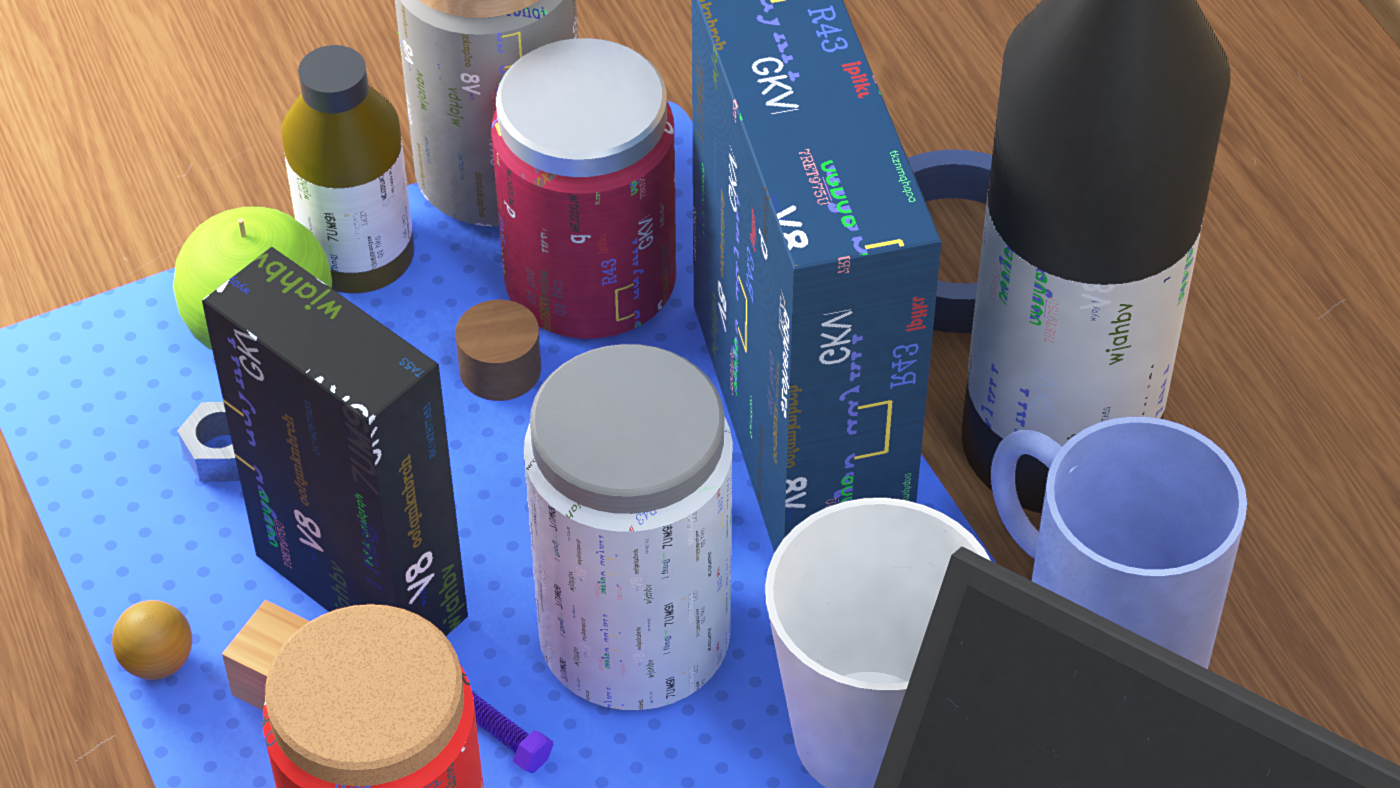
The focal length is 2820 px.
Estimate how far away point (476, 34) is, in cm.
124.8
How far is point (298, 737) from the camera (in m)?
1.011
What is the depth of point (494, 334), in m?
1.276
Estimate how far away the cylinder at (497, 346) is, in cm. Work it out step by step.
True span ~ 4.6 cm
Endpoints: (494, 300), (502, 400)
Apparent span = sqrt((502 - 494)**2 + (400 - 300)**2) = 100 px
Distance = focal length * true span / apparent span = 2820 * 4.6 / 100 = 129.7 cm
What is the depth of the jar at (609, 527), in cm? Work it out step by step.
True span ~ 7.9 cm
Endpoints: (530, 527), (731, 527)
Apparent span = 731 - 530 = 201 px
Distance = focal length * true span / apparent span = 2820 * 7.9 / 201 = 110.8 cm
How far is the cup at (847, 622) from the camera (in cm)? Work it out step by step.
True span ~ 10.5 cm
Endpoints: (792, 731), (909, 502)
Apparent span = sqrt((909 - 792)**2 + (731 - 502)**2) = 257 px
Distance = focal length * true span / apparent span = 2820 * 10.5 / 257 = 115.2 cm
